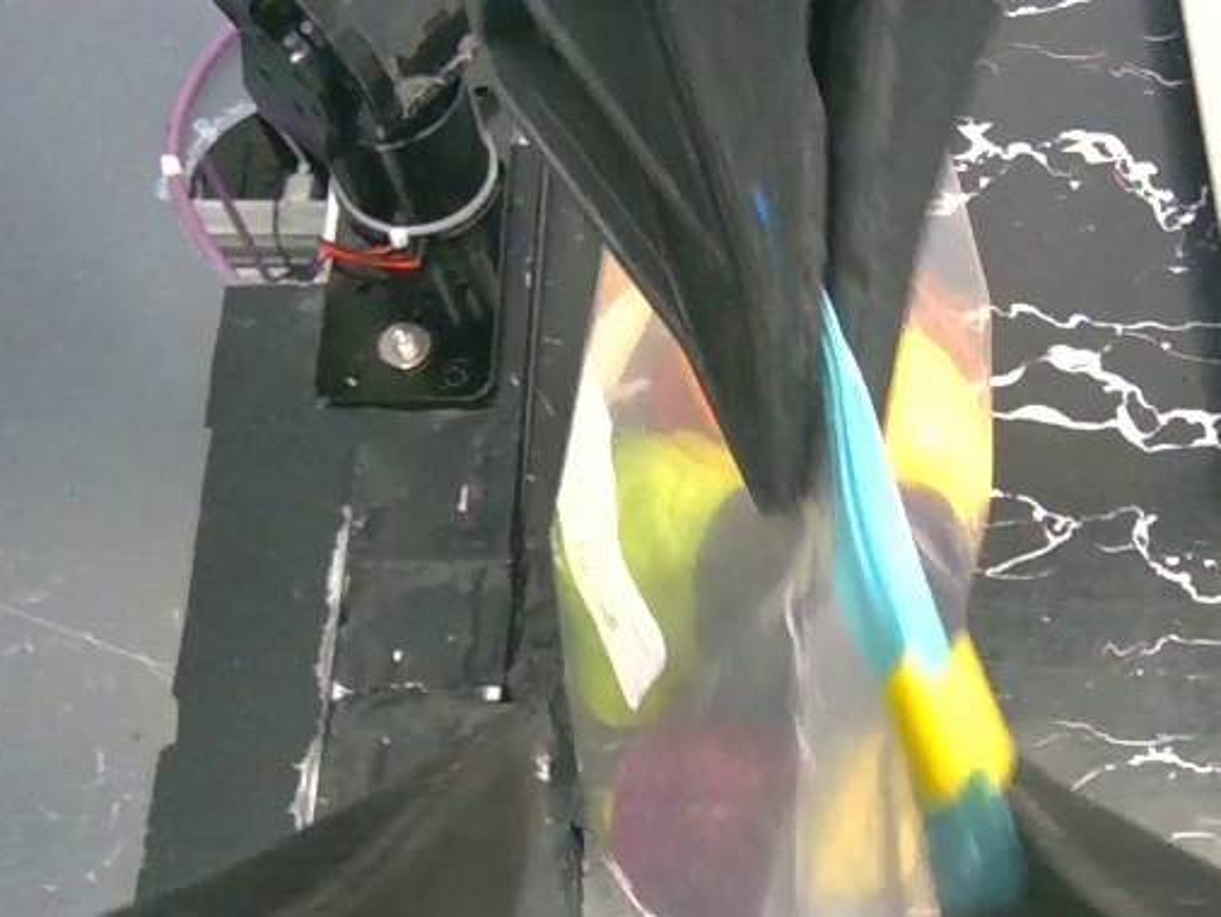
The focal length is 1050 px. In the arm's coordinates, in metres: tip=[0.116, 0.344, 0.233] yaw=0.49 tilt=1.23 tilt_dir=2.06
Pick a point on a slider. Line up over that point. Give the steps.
Slider: pixel (951, 720)
Spot straight below the gripper: (723, 869)
Error right in the picture ≈ 0.023 m
Error up in the picture ≈ -0.010 m (measured parallel to the ground, though from here the point appears above the landing spot)
Picture right, in the arm's axes = (cos(yaw), sin(yaw)) = (cos(0.49), sin(0.49)) = (0.882, 0.471)
Picture up, in the arm's axes = (-sin(yaw), cos(yaw)) = (-0.471, 0.882)
Move = error right · picture right + error up · picture up = 0.023 · (0.882, 0.471) + (-0.010) · (-0.471, 0.882) = (0.025, 0.002) m
Goal = tip + move = (0.116, 0.344) + (0.025, 0.002) = (0.141, 0.346) m
Length of the move = √(0.025² + 0.002²) = 0.025 m
Already lined up (within 0.02 m)? 0.025 ≥ 0.02, so no
